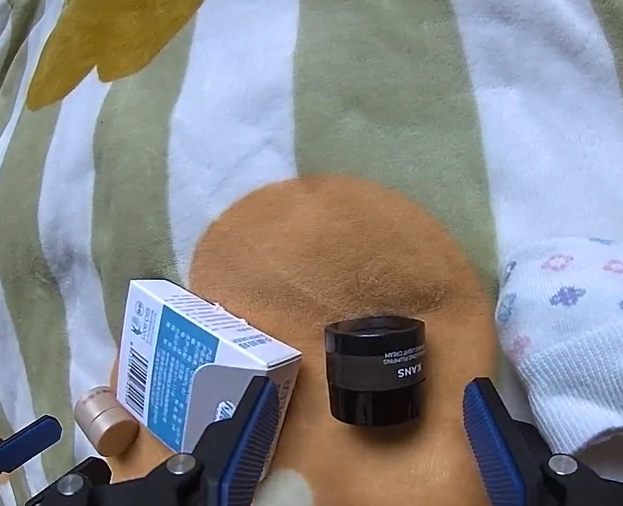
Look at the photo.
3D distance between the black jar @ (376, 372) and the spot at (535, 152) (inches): 3.7
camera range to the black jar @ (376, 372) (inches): 4.6
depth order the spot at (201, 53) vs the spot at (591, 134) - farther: spot at (201, 53)
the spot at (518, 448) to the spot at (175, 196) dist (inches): 6.6
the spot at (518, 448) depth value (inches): 2.9
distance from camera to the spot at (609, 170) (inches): 4.4
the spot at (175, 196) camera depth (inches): 7.0
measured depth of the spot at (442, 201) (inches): 5.3
